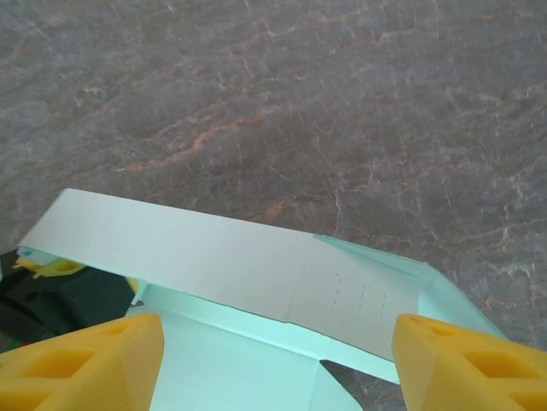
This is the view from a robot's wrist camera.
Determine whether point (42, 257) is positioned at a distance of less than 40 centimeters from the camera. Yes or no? yes
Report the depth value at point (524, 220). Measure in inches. Depth: 10.6 inches.
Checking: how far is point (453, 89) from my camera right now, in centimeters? 30.7 centimeters from the camera.
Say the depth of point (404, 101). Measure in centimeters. 31.5 centimeters, roughly.
